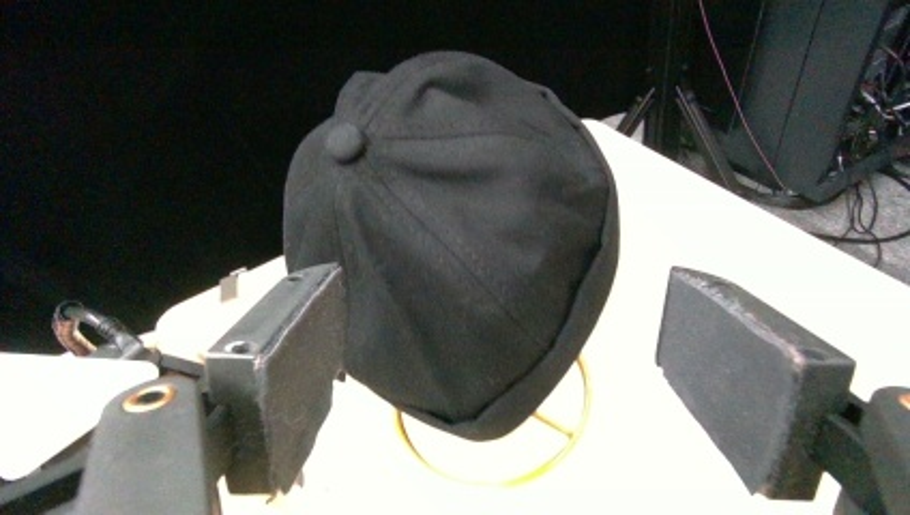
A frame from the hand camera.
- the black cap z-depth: 18 centimeters.
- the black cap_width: 16 centimeters.
